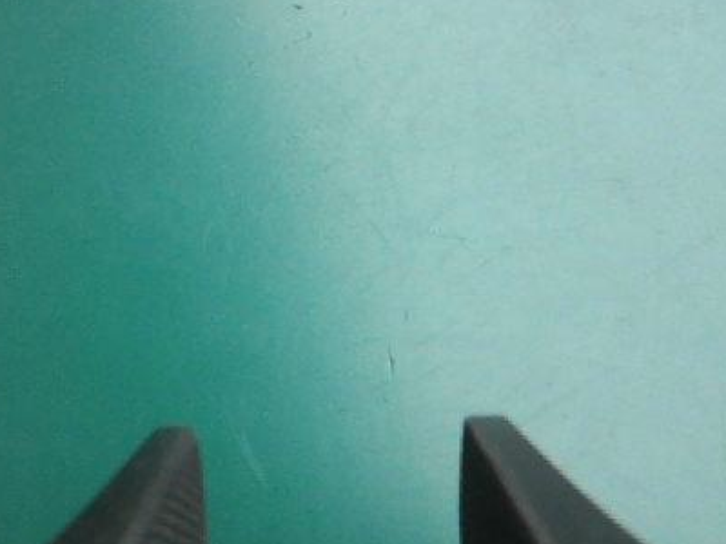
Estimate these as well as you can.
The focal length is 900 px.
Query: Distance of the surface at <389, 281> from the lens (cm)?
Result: 30.2 centimetres
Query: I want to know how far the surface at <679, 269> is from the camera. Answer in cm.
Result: 29.9 centimetres
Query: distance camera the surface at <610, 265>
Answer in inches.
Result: 11.8 inches
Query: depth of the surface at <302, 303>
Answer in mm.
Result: 302 millimetres
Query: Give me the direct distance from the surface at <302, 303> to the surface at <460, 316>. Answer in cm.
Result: 5.3 centimetres
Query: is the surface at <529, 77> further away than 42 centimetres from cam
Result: No
